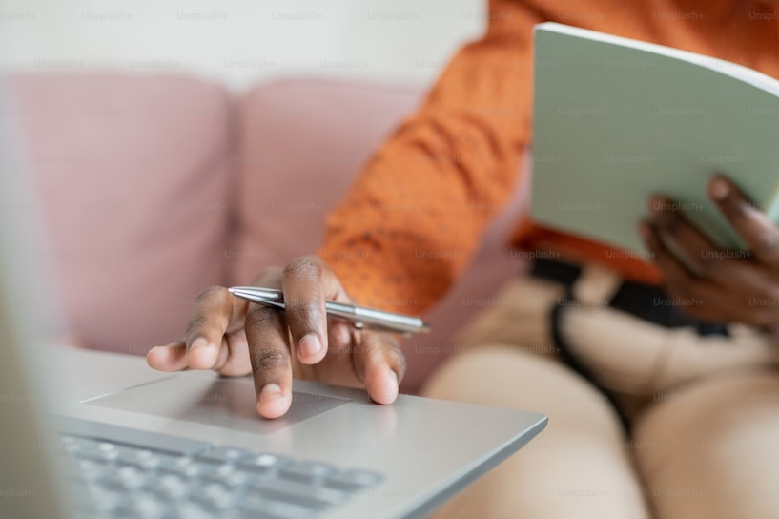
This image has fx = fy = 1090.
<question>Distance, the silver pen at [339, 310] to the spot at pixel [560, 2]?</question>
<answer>0.380 m</answer>
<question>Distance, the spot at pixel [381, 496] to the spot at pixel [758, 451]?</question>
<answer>0.363 m</answer>
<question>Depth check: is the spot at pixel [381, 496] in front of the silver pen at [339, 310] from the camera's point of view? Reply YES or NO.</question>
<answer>YES</answer>
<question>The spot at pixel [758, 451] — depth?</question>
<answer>0.766 m</answer>
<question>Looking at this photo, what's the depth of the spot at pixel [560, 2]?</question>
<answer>0.891 m</answer>
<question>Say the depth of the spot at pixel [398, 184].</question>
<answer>0.820 m</answer>
